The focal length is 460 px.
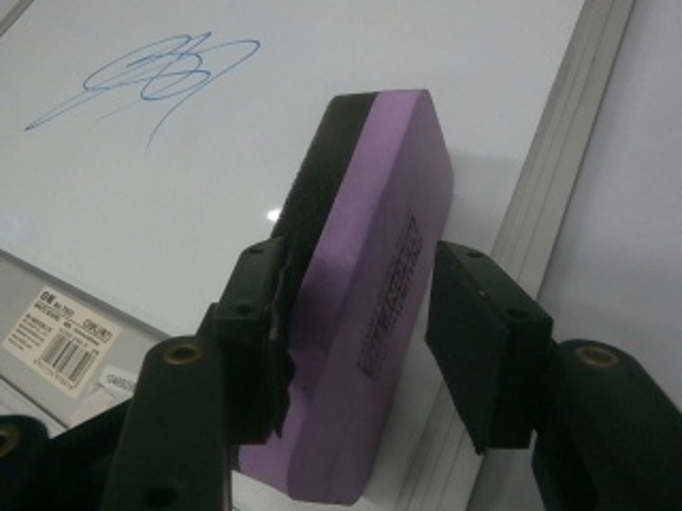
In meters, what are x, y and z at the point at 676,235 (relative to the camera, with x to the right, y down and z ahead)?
(0.103, -0.006, 0.148)

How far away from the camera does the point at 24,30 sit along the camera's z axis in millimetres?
355

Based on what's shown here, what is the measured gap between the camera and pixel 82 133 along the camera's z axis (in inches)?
10.31

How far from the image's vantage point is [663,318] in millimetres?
139

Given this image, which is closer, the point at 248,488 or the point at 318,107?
the point at 248,488

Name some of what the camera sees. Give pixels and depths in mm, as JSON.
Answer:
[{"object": "eraser", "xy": [376, 288], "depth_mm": 104}]

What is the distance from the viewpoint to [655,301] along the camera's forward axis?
0.14 meters

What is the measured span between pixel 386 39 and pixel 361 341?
0.562 ft

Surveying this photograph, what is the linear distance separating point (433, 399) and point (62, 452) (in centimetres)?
10.6

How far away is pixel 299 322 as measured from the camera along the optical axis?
0.305ft

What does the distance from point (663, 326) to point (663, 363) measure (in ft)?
0.04

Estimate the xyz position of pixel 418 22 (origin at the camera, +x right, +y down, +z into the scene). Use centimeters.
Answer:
(3.6, -11.0, 21.9)

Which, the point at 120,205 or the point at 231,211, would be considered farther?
the point at 120,205

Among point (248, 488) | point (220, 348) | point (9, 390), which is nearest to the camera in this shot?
point (220, 348)

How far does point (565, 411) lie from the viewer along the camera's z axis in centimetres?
6.4

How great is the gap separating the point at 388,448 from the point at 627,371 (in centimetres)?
8.7

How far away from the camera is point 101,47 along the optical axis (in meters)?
0.30

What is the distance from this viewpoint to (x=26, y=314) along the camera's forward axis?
19.9 cm
